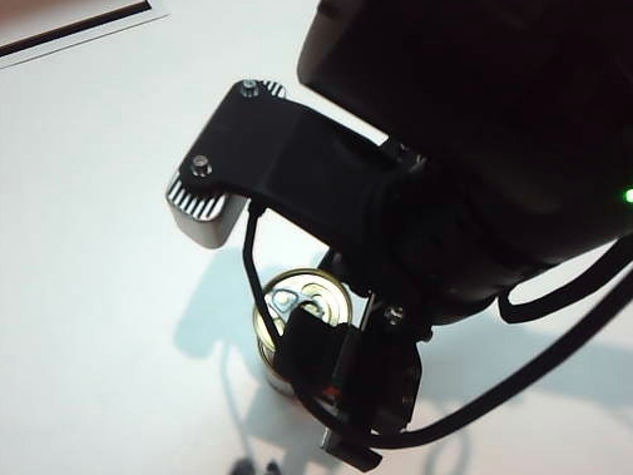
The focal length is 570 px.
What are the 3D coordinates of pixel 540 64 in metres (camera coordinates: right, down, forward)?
(0.044, -0.034, 0.114)

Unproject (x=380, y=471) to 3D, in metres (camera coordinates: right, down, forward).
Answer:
(0.038, 0.138, 0.331)

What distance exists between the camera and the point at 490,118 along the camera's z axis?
124 mm

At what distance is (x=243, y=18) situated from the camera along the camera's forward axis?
0.544 m

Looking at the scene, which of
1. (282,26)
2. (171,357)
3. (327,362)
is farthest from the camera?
(282,26)

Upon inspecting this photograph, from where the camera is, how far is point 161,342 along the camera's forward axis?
0.371m

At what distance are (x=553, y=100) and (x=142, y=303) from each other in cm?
32.4

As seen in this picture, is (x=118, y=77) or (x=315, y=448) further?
(x=118, y=77)

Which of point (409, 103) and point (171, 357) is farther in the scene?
point (171, 357)

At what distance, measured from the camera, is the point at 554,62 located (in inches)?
4.46

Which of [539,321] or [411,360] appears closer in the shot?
[411,360]

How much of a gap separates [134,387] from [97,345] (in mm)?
40

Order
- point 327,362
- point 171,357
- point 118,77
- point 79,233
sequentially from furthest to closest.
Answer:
point 118,77
point 79,233
point 171,357
point 327,362

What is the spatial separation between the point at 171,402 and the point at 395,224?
22.9 cm

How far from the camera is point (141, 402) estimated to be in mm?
350

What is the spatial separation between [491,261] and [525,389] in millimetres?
207

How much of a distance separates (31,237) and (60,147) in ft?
0.279

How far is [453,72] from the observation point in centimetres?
11.9

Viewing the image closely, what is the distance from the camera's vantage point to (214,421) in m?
0.345

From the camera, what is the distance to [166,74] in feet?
1.647

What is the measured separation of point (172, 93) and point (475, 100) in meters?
0.410

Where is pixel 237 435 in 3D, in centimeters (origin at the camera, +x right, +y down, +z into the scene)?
(-4.8, 12.0, 34.1)

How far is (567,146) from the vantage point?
124 millimetres
